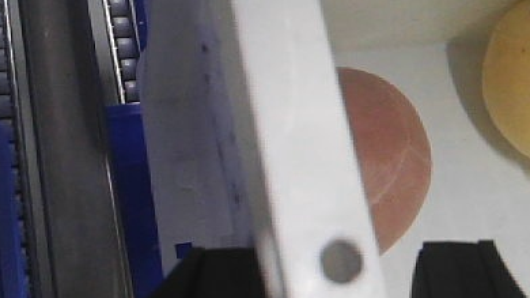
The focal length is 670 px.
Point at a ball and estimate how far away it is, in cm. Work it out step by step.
Pixel: (392, 143)
Edges: (375, 75), (410, 224)
Size in the image = sqrt((410 - 375)**2 + (224 - 75)**2) = 153 px
Physical size ~ 6.6 cm
Distance = focal length * physical size / size in the image = 670 * 6.6 / 153 = 28.9 cm
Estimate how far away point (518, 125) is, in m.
0.326
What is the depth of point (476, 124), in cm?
35.2
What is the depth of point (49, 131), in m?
0.342
